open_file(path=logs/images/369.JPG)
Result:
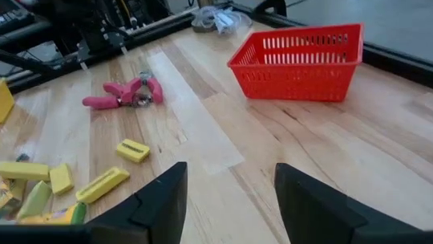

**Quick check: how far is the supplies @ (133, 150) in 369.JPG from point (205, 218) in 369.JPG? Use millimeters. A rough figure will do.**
Around 137 mm.

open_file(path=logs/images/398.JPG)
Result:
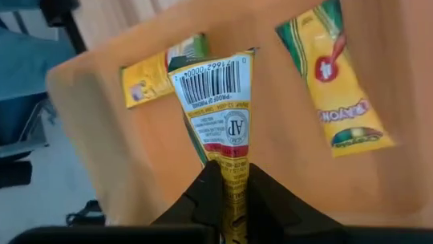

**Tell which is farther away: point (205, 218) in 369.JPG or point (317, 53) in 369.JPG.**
Point (317, 53) in 369.JPG.

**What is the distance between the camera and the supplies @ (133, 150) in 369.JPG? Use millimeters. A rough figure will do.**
Around 318 mm.

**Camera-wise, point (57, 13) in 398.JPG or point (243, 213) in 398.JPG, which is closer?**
Point (243, 213) in 398.JPG.

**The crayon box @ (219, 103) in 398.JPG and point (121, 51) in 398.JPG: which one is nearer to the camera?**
The crayon box @ (219, 103) in 398.JPG.

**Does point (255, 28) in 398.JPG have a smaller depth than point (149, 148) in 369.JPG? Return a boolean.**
True

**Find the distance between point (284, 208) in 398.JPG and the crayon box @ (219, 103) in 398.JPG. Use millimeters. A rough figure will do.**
Around 39 mm.

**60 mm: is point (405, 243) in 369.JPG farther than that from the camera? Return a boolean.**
False

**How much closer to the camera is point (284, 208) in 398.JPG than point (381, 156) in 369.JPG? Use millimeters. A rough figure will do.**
176 mm.

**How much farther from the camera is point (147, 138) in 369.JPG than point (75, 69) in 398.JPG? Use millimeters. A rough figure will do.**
136 mm.

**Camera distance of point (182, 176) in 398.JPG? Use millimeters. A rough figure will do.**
Around 249 mm.

